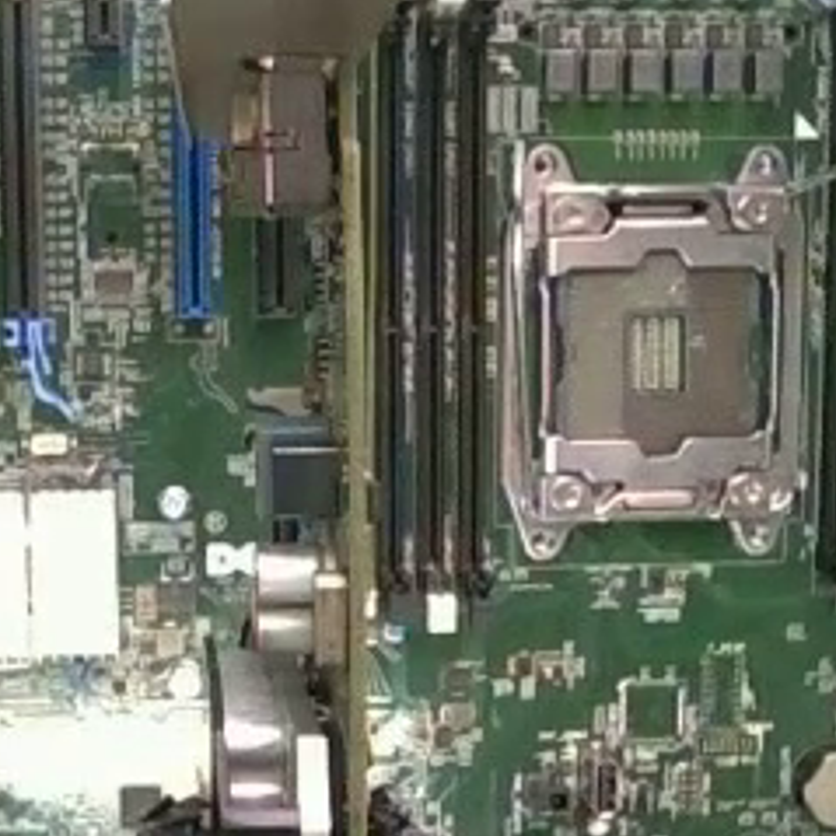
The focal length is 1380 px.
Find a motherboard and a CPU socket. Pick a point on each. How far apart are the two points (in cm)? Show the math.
Motherboard: at (680, 463), depth ≈ 34.5 cm
CPU socket: at (655, 299), depth ≈ 34.2 cm
Offset across the image ≈ 4.2 cm
Depth offset = 34.5 - 34.2 = 0.3 cm
Straight-line distance = √(offset across the image² + depth offset²) = √(4.2² + 0.3²) = 4.2 cm
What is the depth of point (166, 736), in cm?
34.9
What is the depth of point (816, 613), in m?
0.355
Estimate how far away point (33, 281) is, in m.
0.335
